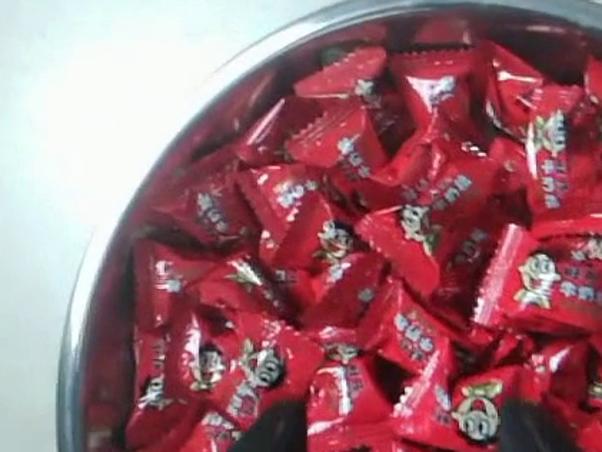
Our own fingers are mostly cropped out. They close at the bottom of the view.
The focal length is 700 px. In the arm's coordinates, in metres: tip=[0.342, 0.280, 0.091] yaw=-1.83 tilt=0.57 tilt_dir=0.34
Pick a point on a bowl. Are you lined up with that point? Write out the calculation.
Bowl: at (554, 27)
Spot straight below the gripper: (490, 411)
Offset right in the image ≈ 0.016 m
Offset up in the image ≈ 0.107 m
Image right, in the arm's axes = (cos(yaw), sin(yaw)) = (cos(-1.83), sin(-1.83)) = (-0.256, -0.967)
Image up, in the arm's axes = (-sin(yaw), cos(yaw)) = (0.967, -0.256)
Move = offset right × image right + offset up × image up = 0.016 × (-0.256, -0.967) + 0.107 × (0.967, -0.256) = (0.099, -0.043) m
Goal = tip + move = (0.342, 0.280) + (0.099, -0.043) = (0.441, 0.237) m
Distance to move = √(0.099² + (-0.043)²) = 0.108 m
Lined up (within 0.02 m)? 0.108 ≥ 0.02, so no
